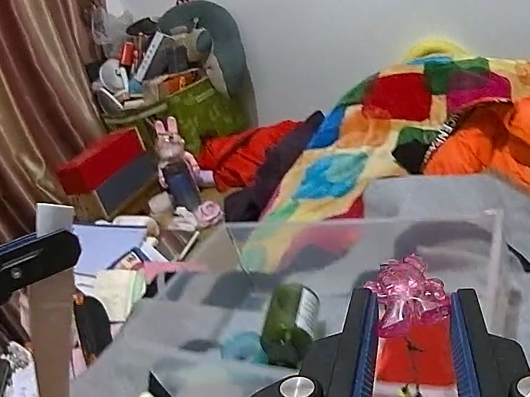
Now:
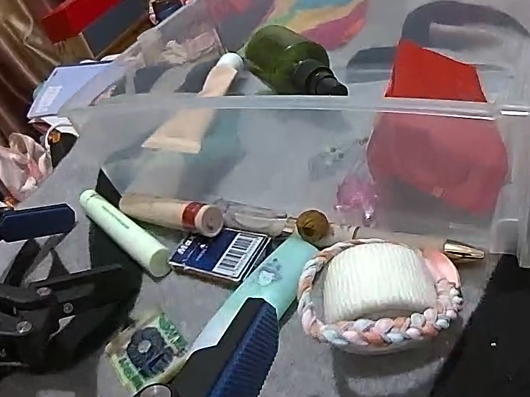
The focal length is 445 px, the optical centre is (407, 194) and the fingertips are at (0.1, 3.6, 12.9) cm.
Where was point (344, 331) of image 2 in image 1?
out of view
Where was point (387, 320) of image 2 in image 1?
out of view
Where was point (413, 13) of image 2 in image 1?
[402, 235]
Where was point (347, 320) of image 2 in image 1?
out of view
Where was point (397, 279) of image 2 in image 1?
out of view
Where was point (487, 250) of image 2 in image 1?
out of view
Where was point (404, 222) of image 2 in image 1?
out of view
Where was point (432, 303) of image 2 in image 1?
out of view
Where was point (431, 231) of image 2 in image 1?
out of view
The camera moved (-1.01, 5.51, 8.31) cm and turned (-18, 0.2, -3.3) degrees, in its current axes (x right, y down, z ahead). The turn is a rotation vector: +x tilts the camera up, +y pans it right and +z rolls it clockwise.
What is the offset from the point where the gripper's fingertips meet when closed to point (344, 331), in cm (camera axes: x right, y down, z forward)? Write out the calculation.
Same point in image 1: out of view, so can't triangulate
Depth ≈ 11.8 cm
Right of the camera ≈ -1.8 cm
Down from the camera ≈ 3.8 cm
From the fingertips = (right, down, depth) − fingertips = (-1.8, 3.8, 11.8) − (0.1, 3.6, 12.9) = (-1.9, 0.2, -1.1) cm
Would closing now pinch that exact spot? yes
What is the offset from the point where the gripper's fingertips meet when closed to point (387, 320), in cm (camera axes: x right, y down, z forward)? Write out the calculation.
Same point in image 1: out of view, so can't triangulate
Depth ≈ 12.2 cm
Right of the camera ≈ -0.6 cm
Down from the camera ≈ 3.6 cm
From the fingertips = (right, down, depth) − fingertips = (-0.6, 3.6, 12.2) − (0.1, 3.6, 12.9) = (-0.7, 0.0, -0.7) cm
Would closing now pinch that exact spot? yes
